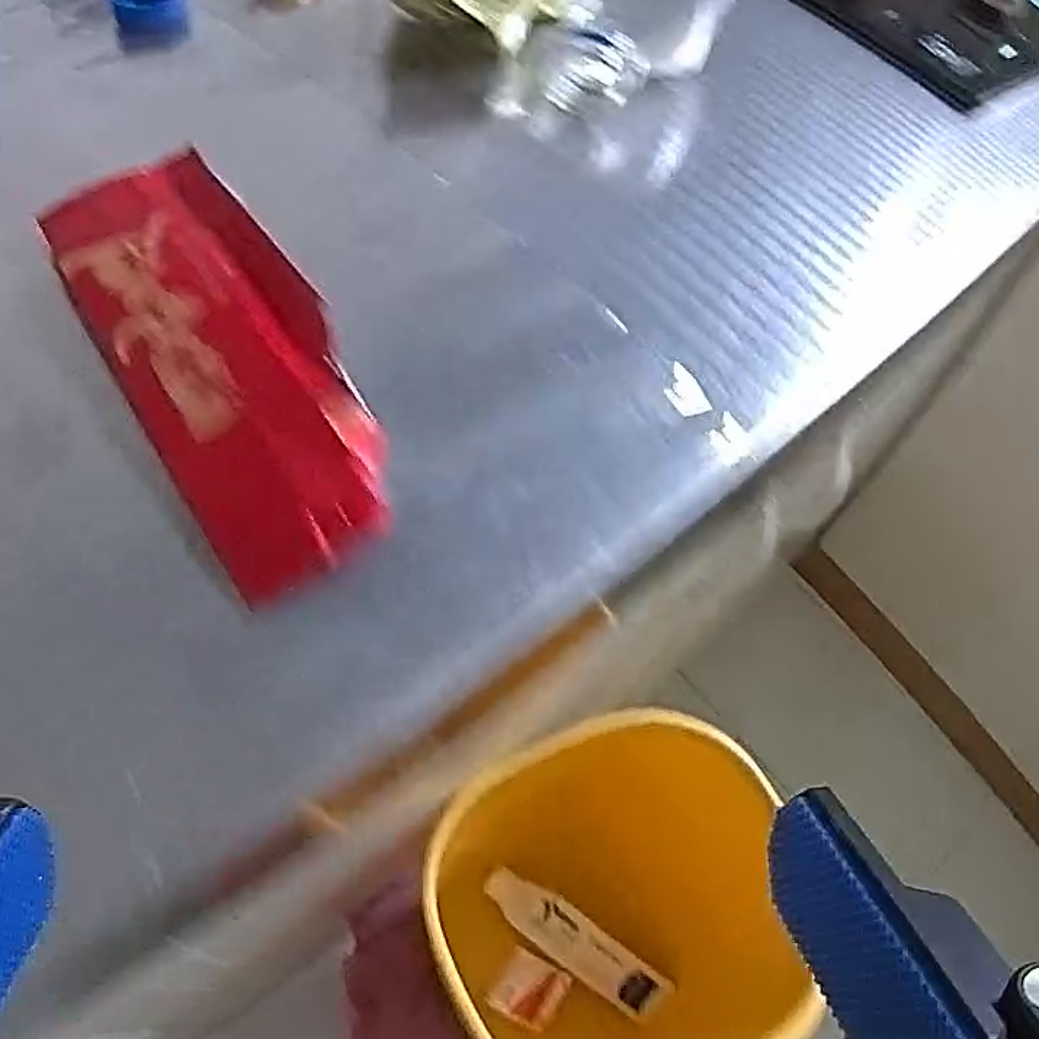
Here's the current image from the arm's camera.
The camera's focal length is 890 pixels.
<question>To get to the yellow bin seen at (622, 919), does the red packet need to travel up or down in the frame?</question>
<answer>down</answer>
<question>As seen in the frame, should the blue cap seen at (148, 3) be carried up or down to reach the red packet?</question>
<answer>down</answer>
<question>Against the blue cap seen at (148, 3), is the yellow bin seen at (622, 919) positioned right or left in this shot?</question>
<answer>right</answer>
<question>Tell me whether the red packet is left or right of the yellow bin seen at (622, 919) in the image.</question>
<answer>left</answer>
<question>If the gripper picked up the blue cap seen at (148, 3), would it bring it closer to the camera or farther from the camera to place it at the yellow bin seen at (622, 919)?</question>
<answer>farther</answer>
